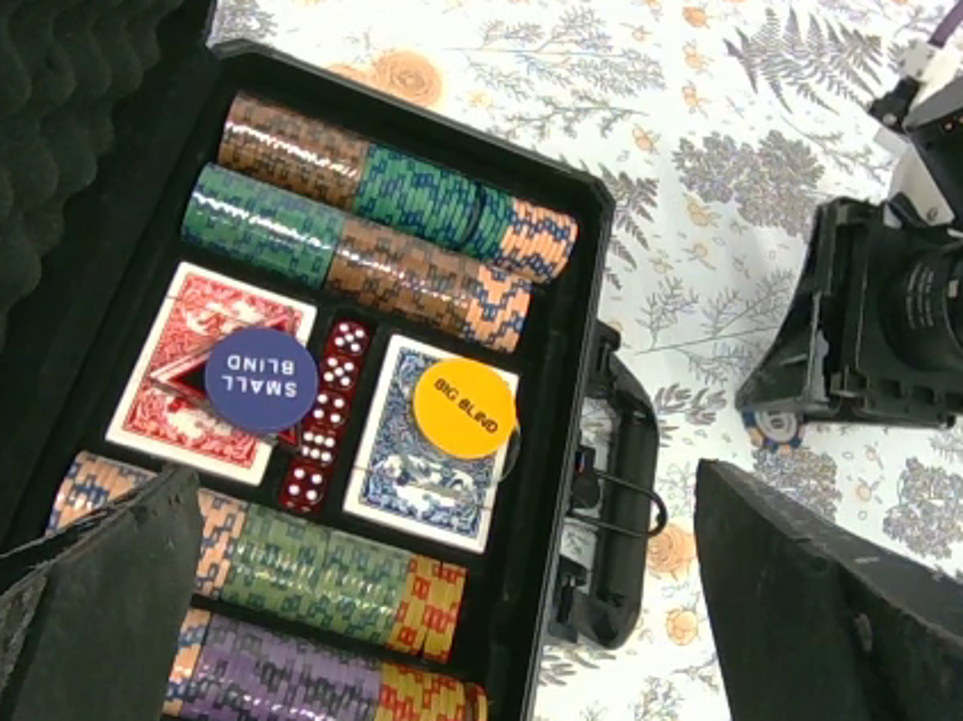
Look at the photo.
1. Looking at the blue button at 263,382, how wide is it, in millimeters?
46 mm.
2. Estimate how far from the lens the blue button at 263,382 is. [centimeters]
37.7 cm.
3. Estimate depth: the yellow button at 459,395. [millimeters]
404 mm.
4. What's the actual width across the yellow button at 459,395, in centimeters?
4.7 cm.
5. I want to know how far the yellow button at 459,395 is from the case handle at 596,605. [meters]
0.110 m.
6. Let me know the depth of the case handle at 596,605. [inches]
15.4 in.
